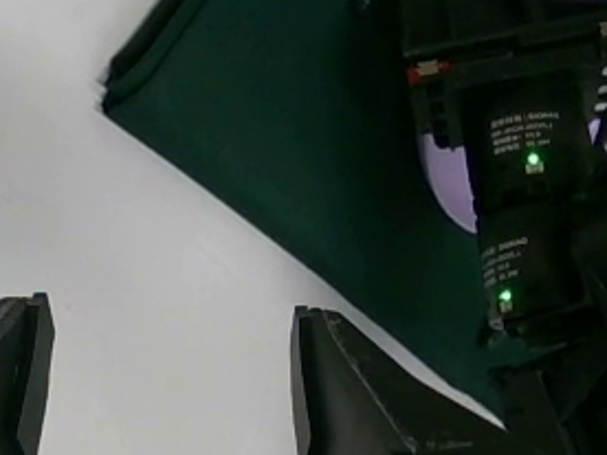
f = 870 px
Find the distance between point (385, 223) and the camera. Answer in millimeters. Its depth is about 544 millimeters.
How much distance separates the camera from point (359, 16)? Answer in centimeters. The camera is 47.0 centimeters from point (359, 16).
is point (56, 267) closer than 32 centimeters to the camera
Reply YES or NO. NO
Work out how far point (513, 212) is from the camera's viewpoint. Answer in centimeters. It's about 39.7 centimeters away.
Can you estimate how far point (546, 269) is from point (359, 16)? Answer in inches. I get 6.8 inches.
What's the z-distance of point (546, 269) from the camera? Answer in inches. 15.1 inches, roughly.
